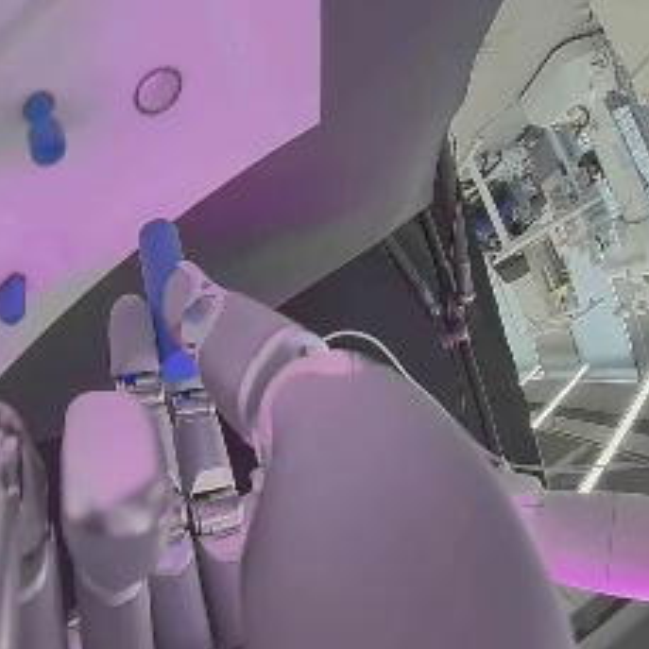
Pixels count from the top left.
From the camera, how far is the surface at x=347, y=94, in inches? Somewhere near 9.9in.
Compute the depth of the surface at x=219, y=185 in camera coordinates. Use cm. Its depth is about 25.2cm.
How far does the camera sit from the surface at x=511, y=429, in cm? 125.5cm, roughly.
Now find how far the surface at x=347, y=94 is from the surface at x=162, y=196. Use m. 0.131m
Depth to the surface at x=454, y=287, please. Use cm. It's about 68.2cm away.
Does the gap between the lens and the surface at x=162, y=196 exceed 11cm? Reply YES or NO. YES
